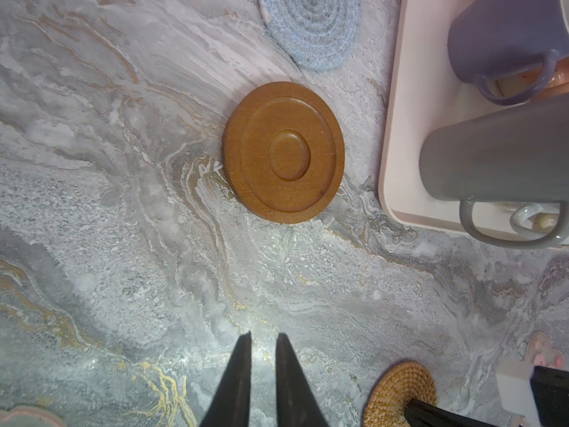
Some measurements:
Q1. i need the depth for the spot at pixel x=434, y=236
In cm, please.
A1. About 29.7 cm

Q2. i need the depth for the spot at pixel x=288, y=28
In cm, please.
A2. About 20.1 cm

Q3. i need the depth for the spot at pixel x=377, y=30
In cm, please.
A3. About 24.6 cm

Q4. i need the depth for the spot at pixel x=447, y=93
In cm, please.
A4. About 29.0 cm

